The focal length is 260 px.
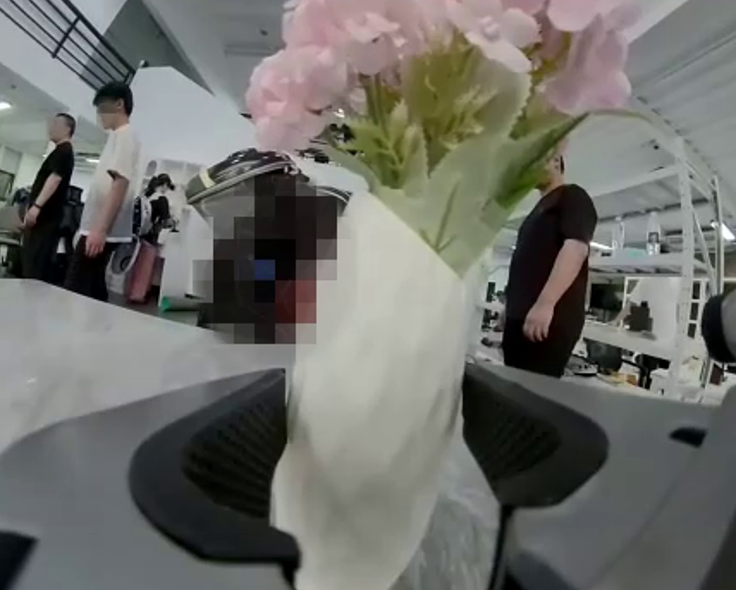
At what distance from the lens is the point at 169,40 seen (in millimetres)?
2859

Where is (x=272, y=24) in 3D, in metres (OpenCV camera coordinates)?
(-2.185, -5.753, 3.622)

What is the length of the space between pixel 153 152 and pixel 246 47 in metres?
4.30

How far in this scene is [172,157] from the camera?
107.80 inches

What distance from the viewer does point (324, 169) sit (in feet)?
14.61

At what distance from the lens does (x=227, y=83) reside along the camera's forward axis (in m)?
5.15

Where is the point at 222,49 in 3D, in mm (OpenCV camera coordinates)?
(-3761, -5936, 4205)

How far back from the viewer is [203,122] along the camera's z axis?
2789mm

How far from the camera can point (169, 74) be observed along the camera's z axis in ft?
8.52

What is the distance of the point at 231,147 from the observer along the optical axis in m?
2.91

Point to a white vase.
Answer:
(360, 396)

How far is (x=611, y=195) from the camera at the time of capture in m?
1.08
